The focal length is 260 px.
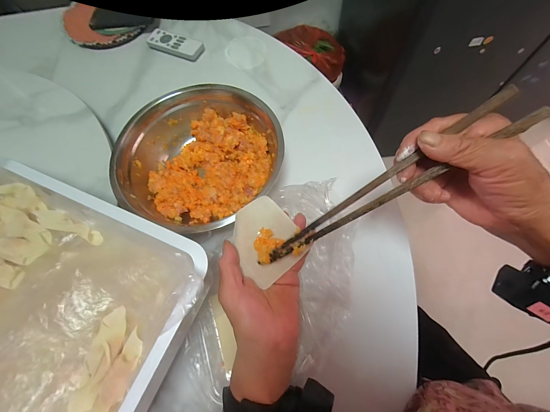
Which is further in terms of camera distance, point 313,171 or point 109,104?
point 109,104

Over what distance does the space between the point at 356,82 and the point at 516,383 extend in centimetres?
148.5

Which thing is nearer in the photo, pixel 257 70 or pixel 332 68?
pixel 257 70

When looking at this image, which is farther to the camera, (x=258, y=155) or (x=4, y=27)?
(x=4, y=27)

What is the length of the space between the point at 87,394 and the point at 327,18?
1554mm

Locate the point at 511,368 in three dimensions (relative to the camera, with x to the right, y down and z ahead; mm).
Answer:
(971, 669, 1063)

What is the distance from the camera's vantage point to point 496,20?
0.688 m

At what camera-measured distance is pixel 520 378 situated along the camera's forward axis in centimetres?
103.7

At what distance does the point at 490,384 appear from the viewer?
36.3 cm

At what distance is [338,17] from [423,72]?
0.720 metres

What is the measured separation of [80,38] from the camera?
53.6 cm

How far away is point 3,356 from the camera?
0.264 meters

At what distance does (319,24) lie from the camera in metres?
1.271

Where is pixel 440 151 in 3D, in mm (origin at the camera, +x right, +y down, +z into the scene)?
(124, -41, 194)

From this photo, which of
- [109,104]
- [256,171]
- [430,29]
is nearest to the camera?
[256,171]

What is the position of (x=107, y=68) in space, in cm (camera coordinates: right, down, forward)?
(-32.5, -26.8, 50.2)

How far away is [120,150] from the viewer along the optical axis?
1.189 feet

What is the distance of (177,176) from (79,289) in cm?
18.5

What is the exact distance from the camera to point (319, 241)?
0.336 metres

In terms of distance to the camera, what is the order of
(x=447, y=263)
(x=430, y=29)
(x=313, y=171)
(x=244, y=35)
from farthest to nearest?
(x=447, y=263) → (x=430, y=29) → (x=244, y=35) → (x=313, y=171)

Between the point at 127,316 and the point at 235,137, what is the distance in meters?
0.269

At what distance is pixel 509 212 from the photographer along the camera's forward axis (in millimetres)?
195

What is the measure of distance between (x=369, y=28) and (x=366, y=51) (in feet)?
0.305
